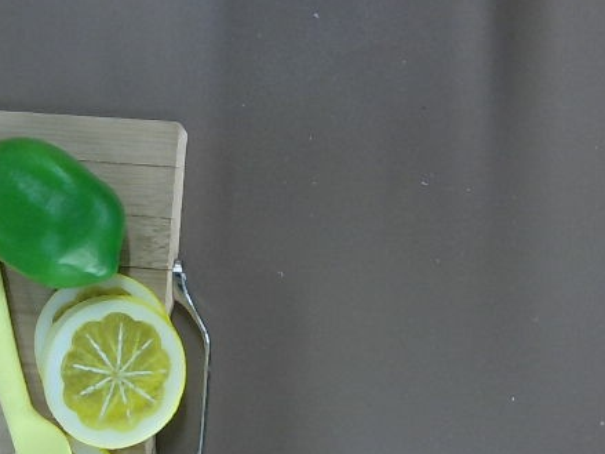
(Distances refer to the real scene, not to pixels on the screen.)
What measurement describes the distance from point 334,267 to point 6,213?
140 millimetres

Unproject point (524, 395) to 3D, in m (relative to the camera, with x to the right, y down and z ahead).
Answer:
(0.097, 0.074, 0.288)

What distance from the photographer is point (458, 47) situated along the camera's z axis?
11.78 inches

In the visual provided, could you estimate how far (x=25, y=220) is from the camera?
0.227 meters

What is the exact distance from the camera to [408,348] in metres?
0.288

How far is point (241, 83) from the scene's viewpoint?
0.969 ft

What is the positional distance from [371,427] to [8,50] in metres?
0.242

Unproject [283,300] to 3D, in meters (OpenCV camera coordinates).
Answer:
(-0.009, 0.033, 0.288)

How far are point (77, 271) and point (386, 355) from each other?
139 millimetres

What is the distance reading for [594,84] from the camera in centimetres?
29.9

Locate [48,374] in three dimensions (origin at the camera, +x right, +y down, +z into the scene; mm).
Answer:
(-103, 60, 251)

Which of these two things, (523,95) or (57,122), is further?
(523,95)

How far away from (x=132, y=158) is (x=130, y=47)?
0.190 ft

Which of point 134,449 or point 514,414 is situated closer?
point 134,449

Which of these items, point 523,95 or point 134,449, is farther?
point 523,95

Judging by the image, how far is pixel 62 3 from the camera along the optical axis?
0.296m

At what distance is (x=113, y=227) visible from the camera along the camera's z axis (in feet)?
0.786

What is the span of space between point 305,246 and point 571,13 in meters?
0.161

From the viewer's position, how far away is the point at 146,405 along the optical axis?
0.821 feet

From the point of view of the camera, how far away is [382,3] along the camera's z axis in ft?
0.985

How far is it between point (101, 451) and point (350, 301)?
125 mm
